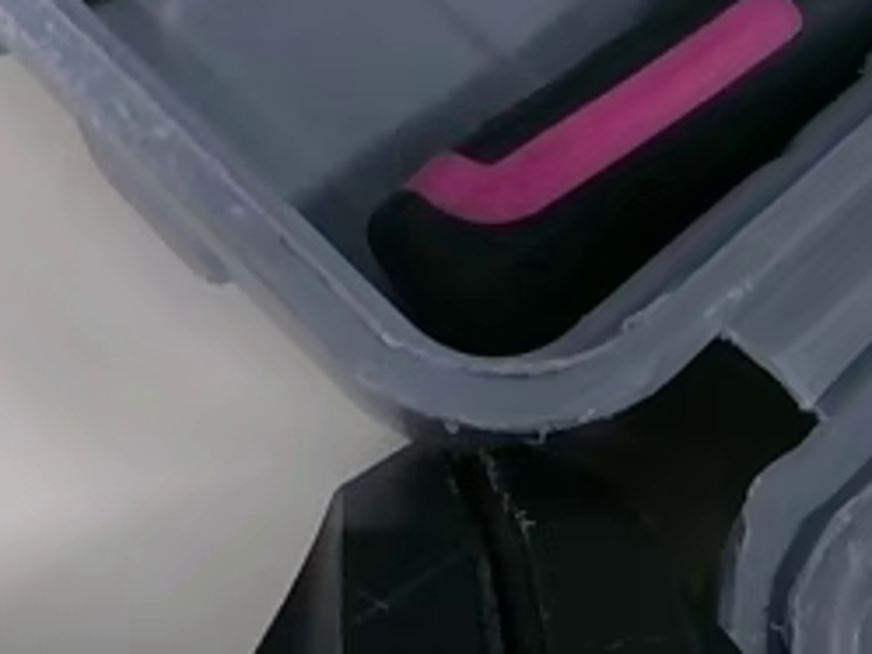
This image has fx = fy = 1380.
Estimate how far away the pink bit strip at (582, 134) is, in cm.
8.9
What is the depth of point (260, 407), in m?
0.102
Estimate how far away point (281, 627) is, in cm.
7.8
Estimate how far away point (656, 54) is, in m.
0.090
